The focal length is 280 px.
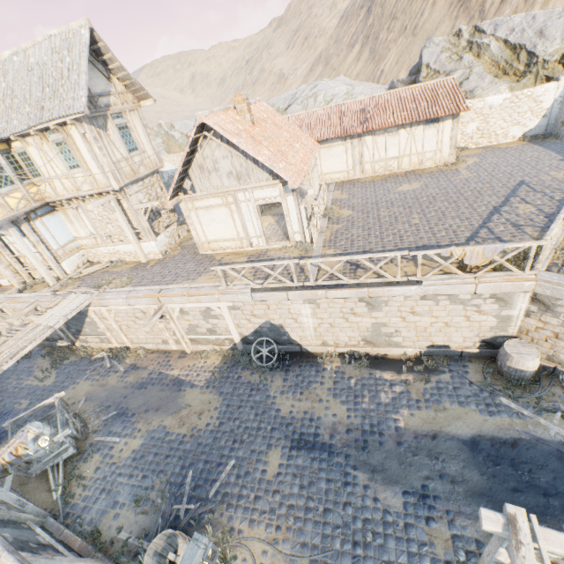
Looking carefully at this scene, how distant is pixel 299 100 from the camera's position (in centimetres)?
2961

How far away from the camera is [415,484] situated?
24.9ft

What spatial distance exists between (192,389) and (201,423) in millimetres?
1760

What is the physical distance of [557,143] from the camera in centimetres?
1711

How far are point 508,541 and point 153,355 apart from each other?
45.6 feet

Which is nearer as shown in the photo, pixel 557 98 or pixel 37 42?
pixel 37 42

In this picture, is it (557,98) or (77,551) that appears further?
(557,98)

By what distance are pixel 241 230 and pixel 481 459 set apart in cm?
1192

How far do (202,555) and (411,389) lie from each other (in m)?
7.67

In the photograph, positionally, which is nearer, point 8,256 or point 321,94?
point 8,256

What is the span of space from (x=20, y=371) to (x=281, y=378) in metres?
14.8

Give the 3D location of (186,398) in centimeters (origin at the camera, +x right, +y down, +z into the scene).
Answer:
(-390, 476, 1151)

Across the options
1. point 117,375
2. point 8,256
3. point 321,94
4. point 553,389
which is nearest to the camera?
point 553,389

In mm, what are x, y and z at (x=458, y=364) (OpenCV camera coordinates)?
(6383, 2977, 10188)

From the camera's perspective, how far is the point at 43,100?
460 inches

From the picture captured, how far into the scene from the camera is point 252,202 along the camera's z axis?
12484mm

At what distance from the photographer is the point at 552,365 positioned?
29.9ft

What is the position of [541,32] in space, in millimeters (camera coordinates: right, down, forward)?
(17630, -16971, 19156)

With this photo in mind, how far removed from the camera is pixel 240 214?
42.7ft

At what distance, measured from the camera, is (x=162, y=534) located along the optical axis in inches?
275

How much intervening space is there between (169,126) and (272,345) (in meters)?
39.1

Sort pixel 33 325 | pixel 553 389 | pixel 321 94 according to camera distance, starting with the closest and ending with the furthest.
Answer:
pixel 553 389 → pixel 33 325 → pixel 321 94

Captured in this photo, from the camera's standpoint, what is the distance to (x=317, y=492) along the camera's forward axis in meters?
7.92
